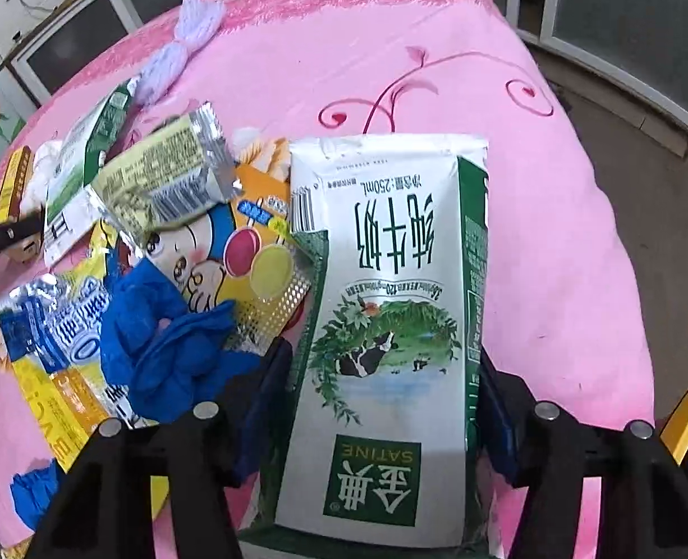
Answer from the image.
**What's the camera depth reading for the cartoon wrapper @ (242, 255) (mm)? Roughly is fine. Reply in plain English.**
151 mm.

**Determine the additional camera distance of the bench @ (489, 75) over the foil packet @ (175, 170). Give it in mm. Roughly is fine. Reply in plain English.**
Roughly 46 mm.

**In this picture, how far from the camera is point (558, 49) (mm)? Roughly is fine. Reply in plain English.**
It's about 754 mm away.

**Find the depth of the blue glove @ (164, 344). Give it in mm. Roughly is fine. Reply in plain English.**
Around 115 mm.

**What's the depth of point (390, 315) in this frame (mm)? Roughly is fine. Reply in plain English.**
Somewhere near 104 mm.

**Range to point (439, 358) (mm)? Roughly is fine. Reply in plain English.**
I'd say 93 mm.

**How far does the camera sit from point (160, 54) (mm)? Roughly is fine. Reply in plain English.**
I'd estimate 249 mm.

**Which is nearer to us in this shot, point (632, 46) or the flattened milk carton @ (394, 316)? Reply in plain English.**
The flattened milk carton @ (394, 316) is in front.

